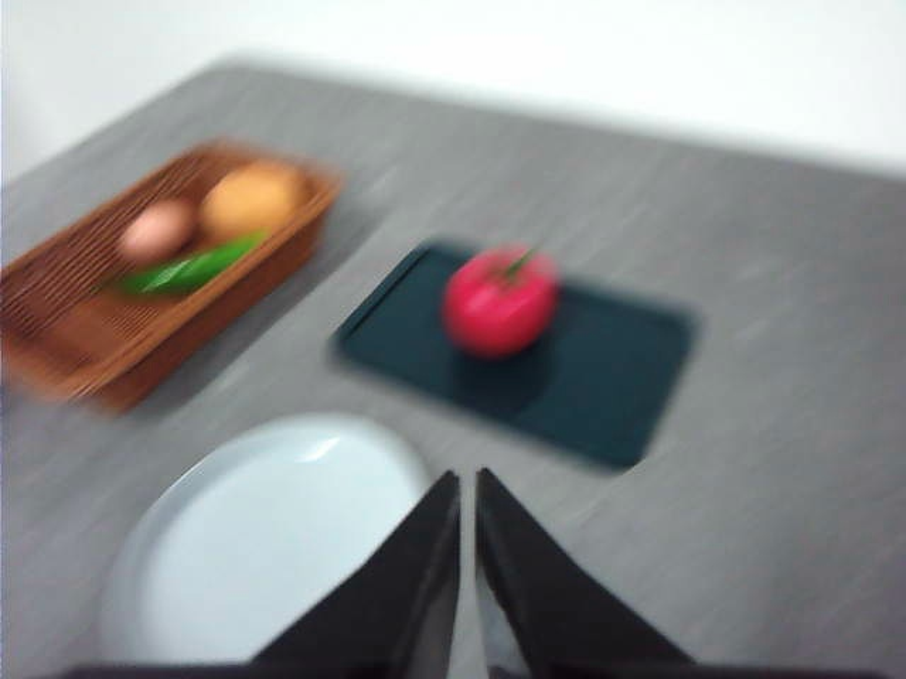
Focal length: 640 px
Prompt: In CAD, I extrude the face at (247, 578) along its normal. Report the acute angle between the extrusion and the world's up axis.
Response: ~1°

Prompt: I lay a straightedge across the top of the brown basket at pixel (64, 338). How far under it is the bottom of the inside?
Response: ~6.1cm

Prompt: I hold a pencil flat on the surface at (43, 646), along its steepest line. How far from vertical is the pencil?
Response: ~90°

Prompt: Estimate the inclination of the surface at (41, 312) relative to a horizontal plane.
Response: ~74°

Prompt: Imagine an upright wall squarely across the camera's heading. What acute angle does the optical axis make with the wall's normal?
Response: ~46°

